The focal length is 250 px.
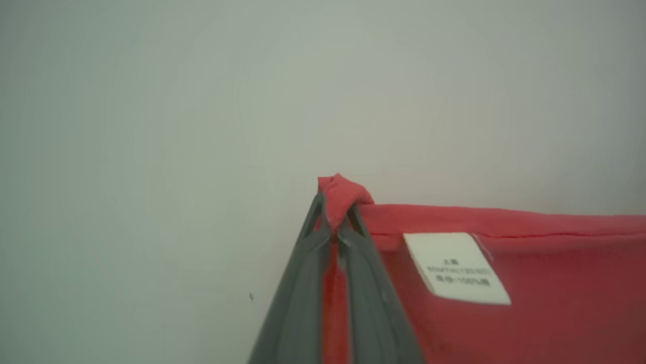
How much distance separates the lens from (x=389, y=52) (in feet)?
0.879

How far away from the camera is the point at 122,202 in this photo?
0.193 metres

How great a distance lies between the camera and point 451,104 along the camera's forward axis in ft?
1.085

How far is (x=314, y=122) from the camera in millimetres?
224

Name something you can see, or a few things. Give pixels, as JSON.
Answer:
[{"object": "red garment", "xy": [555, 324]}, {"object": "white label", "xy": [456, 267]}]

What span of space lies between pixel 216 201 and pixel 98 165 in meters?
0.091

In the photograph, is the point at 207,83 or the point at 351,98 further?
the point at 351,98

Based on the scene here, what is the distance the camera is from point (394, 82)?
0.269 metres

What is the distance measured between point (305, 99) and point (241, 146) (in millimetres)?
70

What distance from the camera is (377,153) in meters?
0.262

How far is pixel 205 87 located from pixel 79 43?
117 mm

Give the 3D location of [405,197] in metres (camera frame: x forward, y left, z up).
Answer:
(0.272, -0.091, -0.004)

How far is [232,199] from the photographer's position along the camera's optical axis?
0.218 m

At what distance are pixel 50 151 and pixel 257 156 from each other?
15.0cm

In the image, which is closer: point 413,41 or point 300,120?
point 300,120

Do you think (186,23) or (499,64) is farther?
(499,64)

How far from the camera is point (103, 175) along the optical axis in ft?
0.605

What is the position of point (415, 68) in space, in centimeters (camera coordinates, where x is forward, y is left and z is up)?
(28.9, -11.0, 14.9)
